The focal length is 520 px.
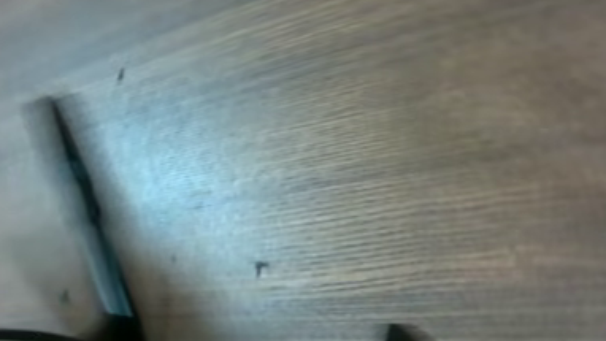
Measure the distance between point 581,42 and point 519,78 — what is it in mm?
25

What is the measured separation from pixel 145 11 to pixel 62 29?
0.07 m

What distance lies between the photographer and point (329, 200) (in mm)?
246

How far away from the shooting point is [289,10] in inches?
9.99

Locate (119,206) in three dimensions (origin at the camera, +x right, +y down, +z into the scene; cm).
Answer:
(-10.8, 2.2, 29.5)

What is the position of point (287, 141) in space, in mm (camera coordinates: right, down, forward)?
(-8, -14, 254)

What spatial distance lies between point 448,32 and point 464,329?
126 millimetres

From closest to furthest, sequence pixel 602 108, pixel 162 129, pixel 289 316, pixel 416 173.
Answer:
pixel 602 108 → pixel 416 173 → pixel 289 316 → pixel 162 129

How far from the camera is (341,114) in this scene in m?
0.24

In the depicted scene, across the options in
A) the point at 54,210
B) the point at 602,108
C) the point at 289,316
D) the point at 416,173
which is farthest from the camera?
the point at 54,210

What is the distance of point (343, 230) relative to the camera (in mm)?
243

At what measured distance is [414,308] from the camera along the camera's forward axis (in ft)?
0.76

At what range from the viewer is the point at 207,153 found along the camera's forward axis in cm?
27.2

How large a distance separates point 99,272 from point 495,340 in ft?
0.71

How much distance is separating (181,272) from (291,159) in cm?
8.9

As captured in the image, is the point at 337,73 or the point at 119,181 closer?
the point at 337,73

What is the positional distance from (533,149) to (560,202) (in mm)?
23

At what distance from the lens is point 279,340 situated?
0.26 m

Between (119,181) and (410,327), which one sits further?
(119,181)

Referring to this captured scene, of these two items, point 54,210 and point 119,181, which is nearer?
point 119,181

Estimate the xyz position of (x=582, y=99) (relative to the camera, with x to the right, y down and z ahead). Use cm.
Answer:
(10.7, -2.8, 20.6)

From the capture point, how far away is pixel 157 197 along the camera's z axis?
11.19 inches

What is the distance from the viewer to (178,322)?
279 millimetres
